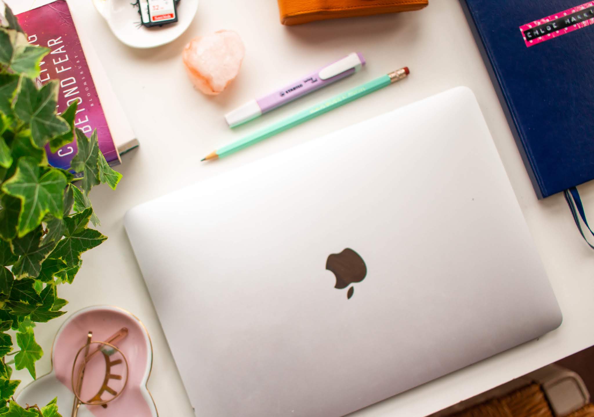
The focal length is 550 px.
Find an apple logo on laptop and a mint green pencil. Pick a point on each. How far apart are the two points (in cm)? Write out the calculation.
Apple logo on laptop: pixel (347, 269), depth ~ 44.0 cm
Mint green pencil: pixel (311, 113), depth ~ 48.1 cm
Offset across the image ~ 13.4 cm
Depth offset = 48.1 - 44.0 = 4.1 cm
Straight-line distance = sqrt(offset across the image**2 + depth offset**2) = sqrt(13.4**2 + 4.1**2) = 14.0 cm
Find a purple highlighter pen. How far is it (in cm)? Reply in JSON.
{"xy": [297, 89], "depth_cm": 48.3}
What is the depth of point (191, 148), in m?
0.48
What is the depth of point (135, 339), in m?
0.46
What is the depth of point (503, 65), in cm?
48.0
